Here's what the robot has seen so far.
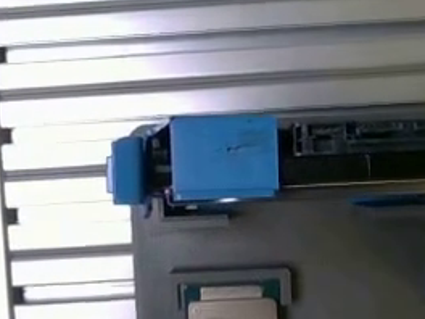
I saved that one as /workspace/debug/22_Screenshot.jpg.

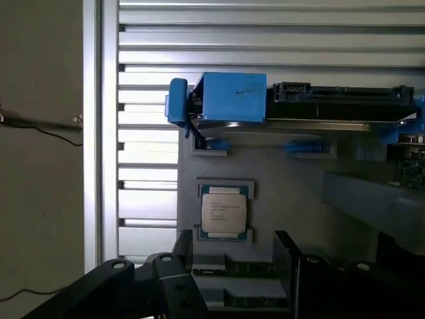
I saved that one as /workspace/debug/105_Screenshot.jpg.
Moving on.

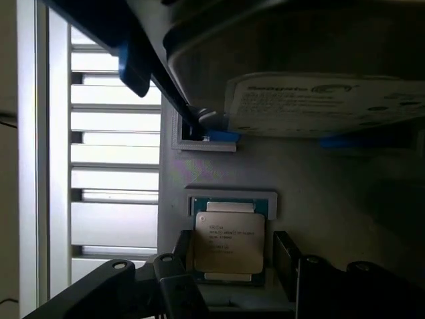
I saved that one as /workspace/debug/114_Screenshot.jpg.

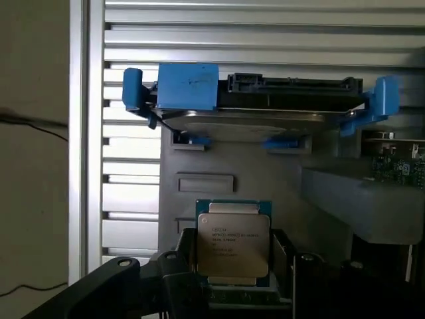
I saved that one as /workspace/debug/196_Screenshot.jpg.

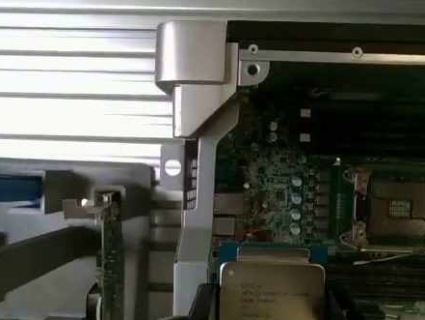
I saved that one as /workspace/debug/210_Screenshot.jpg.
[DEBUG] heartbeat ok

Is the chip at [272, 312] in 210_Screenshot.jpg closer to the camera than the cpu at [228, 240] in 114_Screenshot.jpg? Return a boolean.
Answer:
True
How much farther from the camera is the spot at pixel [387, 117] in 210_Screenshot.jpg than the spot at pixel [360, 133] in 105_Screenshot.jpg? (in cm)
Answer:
18.7 cm.
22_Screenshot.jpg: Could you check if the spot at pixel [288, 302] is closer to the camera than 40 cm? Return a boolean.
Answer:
True
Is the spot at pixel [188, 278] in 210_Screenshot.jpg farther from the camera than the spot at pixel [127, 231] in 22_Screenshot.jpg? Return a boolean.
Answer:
False
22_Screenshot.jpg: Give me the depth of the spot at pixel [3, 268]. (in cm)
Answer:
31.3 cm.
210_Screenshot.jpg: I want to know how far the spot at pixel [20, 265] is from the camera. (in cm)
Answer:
26.1 cm.
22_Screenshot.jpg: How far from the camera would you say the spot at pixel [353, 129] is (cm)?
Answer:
15.8 cm.
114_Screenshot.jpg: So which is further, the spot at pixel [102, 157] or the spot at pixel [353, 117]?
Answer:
The spot at pixel [102, 157].
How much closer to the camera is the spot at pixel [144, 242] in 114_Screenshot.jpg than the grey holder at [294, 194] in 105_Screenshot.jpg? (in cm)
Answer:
8.2 cm.
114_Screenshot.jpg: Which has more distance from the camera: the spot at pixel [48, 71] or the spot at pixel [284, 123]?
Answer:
The spot at pixel [48, 71].
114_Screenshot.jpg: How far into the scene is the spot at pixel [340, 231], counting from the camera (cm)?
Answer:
16.9 cm.
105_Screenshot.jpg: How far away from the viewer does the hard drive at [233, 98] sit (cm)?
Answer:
10.8 cm.
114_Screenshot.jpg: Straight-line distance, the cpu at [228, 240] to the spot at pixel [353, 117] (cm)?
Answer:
10.0 cm.
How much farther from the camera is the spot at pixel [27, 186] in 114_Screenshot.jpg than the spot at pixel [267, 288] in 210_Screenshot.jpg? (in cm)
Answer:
4.7 cm.
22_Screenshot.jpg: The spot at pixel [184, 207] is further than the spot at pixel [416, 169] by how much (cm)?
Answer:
13.1 cm.
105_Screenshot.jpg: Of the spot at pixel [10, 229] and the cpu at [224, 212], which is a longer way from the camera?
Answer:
The spot at pixel [10, 229].
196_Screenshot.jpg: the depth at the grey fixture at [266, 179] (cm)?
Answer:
26.5 cm.
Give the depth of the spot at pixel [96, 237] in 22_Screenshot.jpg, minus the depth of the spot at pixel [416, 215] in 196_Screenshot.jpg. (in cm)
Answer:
18.8 cm.
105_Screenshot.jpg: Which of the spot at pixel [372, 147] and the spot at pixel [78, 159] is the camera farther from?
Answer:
The spot at pixel [78, 159].
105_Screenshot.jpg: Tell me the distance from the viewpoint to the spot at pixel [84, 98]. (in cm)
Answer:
26.9 cm.
